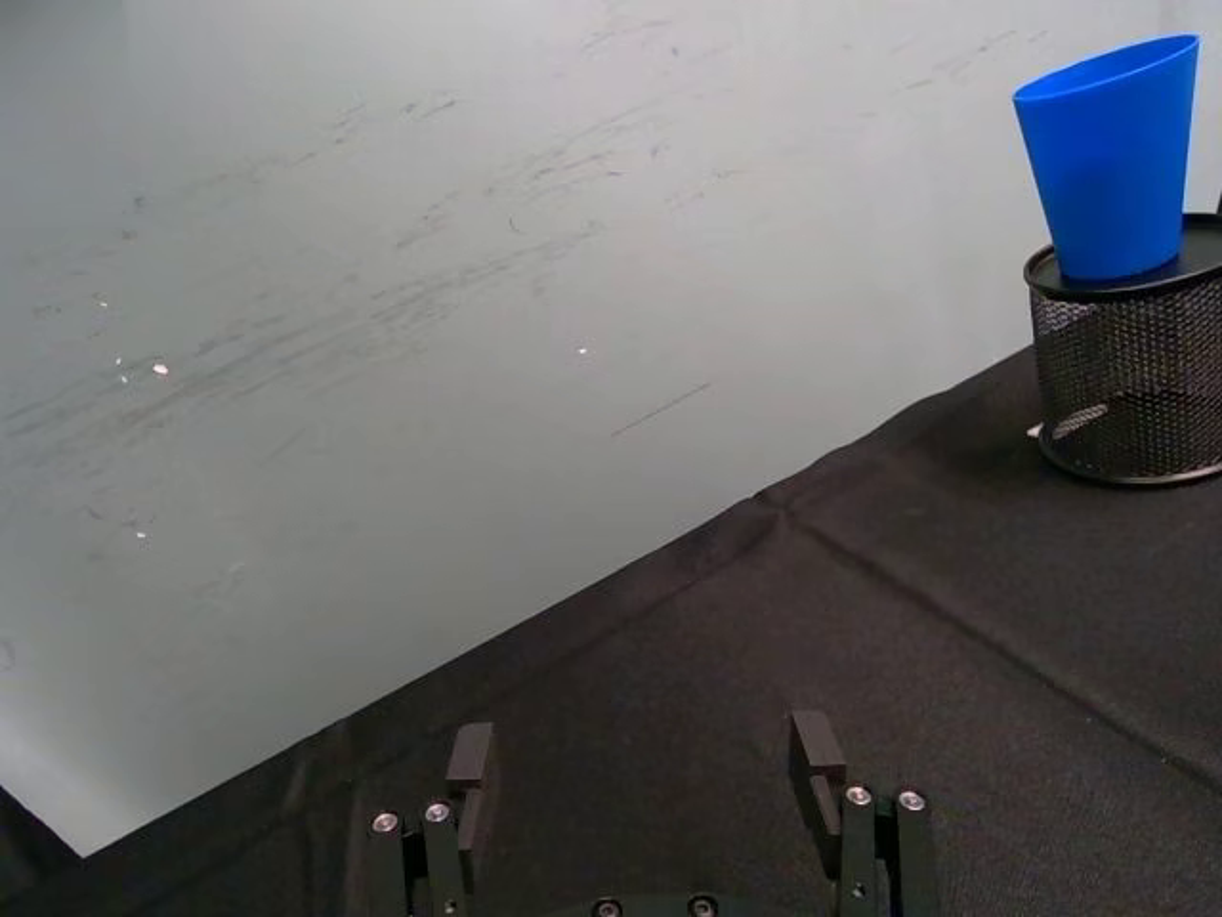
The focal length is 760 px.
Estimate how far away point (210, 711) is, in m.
0.667
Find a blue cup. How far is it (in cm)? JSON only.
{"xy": [1112, 157], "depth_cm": 28.7}
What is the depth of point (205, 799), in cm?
38.2
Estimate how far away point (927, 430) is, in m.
0.435
